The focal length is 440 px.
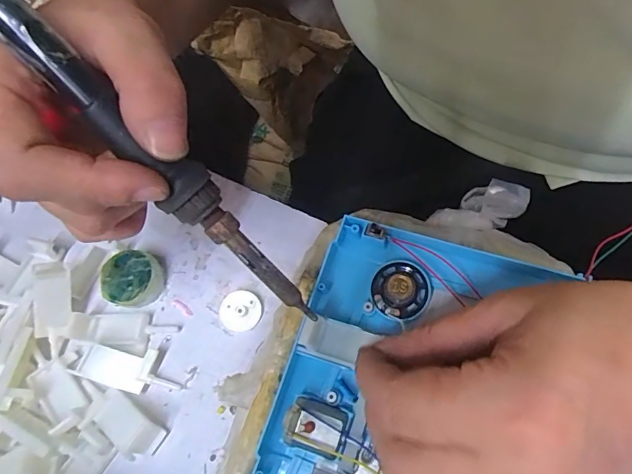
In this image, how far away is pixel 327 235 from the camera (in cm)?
23.9

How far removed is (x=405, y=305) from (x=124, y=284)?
163mm

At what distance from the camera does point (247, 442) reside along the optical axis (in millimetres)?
205

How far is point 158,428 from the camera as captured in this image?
0.808ft

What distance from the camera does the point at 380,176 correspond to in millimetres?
335

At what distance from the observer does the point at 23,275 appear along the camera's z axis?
0.292 m

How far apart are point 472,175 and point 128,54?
23.7 cm

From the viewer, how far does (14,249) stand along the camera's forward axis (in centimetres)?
31.4

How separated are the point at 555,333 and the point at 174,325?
0.694 feet

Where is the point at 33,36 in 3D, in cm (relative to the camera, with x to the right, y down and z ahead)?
(-9.1, -6.6, 15.0)

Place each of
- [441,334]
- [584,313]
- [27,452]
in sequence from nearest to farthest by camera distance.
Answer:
[584,313]
[441,334]
[27,452]

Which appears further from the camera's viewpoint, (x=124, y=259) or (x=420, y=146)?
(x=420, y=146)

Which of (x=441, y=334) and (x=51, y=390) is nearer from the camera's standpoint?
(x=441, y=334)

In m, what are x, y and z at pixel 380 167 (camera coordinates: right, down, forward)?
(0.052, -0.055, 0.336)

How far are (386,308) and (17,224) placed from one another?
0.261 meters

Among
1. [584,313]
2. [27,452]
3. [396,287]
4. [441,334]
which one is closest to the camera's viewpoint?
[584,313]

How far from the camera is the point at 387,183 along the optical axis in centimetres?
33.2

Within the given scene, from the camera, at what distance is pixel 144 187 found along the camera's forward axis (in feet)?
0.513

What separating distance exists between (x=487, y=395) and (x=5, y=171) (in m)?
0.160

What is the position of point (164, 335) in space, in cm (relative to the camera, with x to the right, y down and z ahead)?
(-8.7, 5.7, 26.9)

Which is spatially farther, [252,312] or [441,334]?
[252,312]

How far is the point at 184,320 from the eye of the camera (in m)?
0.272

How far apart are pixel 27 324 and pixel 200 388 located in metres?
0.103
